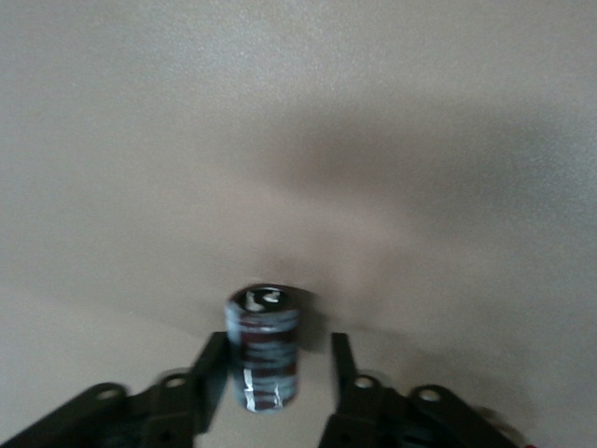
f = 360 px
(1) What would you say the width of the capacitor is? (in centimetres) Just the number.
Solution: 2.7
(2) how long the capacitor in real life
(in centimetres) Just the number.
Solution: 5.1
